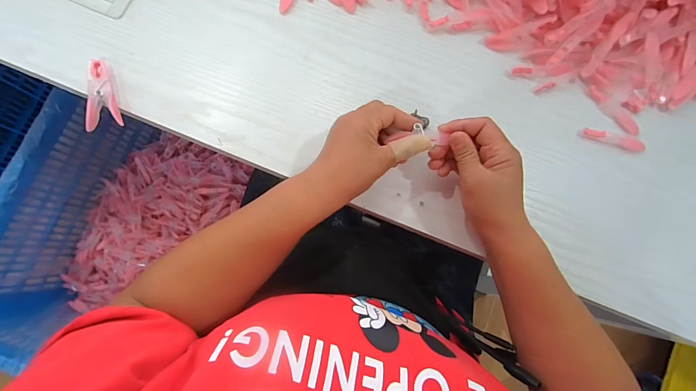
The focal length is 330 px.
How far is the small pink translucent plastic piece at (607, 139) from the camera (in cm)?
39.2
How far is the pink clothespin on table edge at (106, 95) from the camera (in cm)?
35.8
